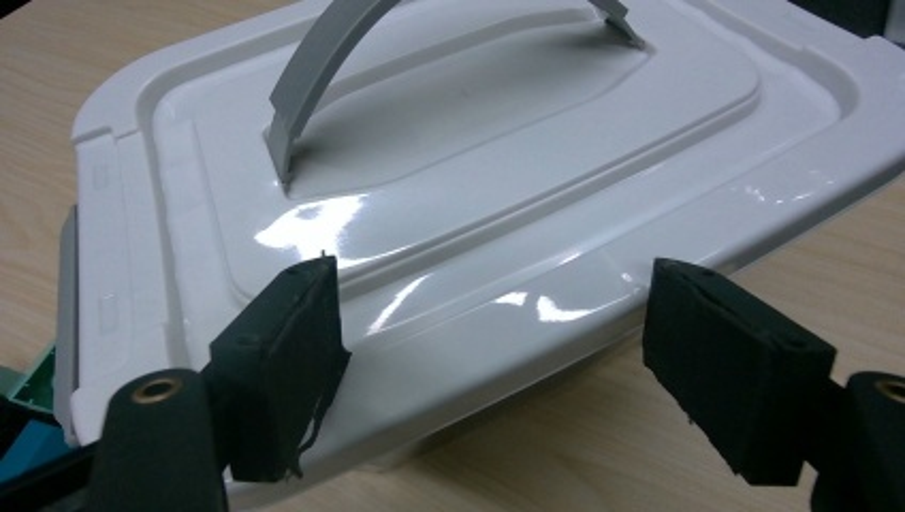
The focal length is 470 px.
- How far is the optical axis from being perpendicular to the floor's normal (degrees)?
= 57
